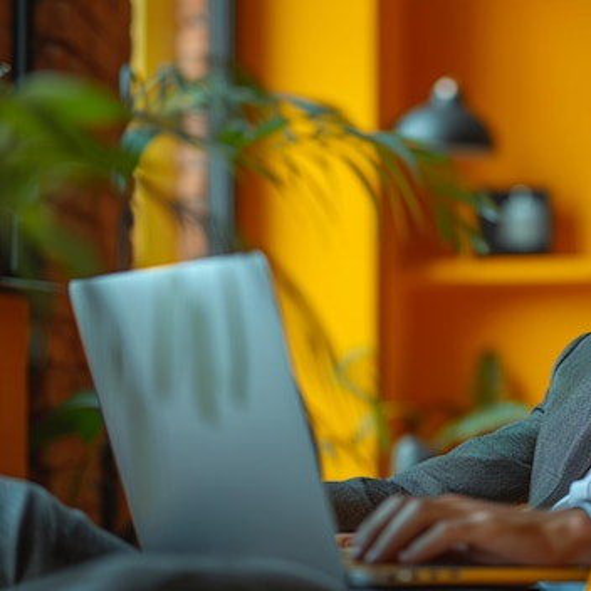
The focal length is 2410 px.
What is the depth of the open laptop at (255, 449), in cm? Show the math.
Edge pixels: (71, 285), (583, 575)
True size ≈ 45.0 cm
Size in the image = √((583 - 71)² + (575 - 285)²) = 588 px
Depth = focal length · true size / size in the image = 2410 · 45.0 / 588 = 184.4 cm
